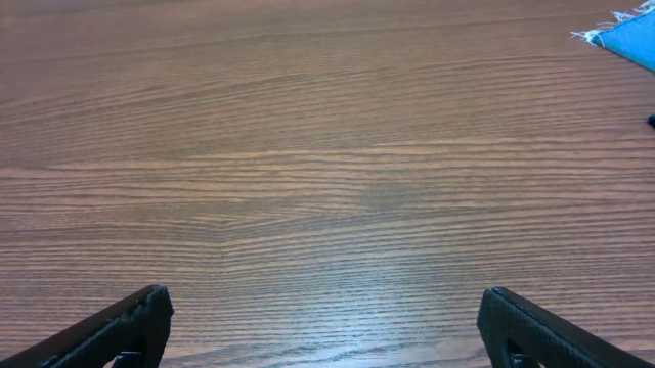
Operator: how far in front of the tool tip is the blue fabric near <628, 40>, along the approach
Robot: 31.0 centimeters
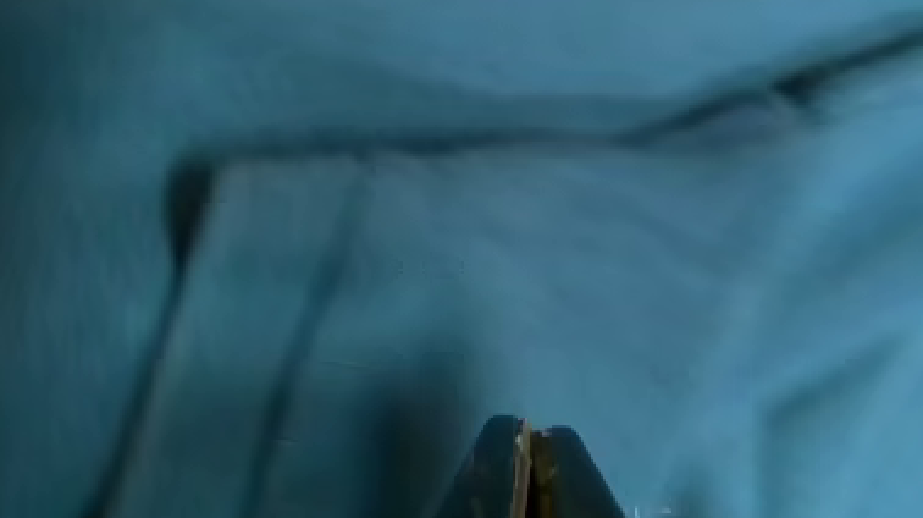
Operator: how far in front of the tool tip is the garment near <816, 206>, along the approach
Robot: 9.7 centimeters
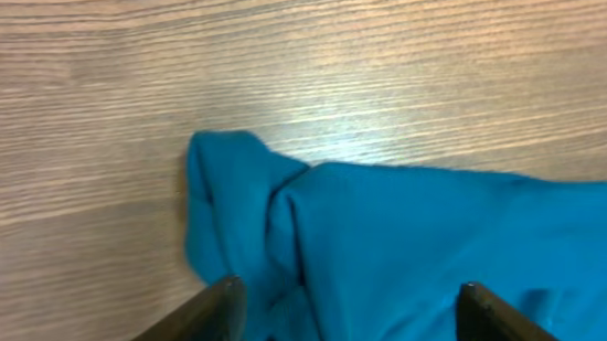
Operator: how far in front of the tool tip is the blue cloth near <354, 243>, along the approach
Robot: 13.2 centimeters
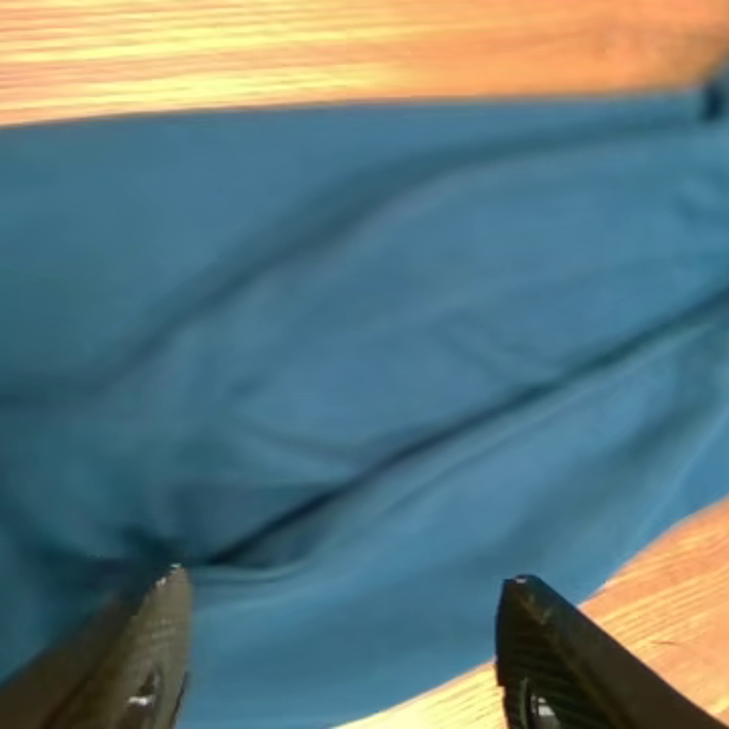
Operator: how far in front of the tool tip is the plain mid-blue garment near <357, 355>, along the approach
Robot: 19.2 centimeters
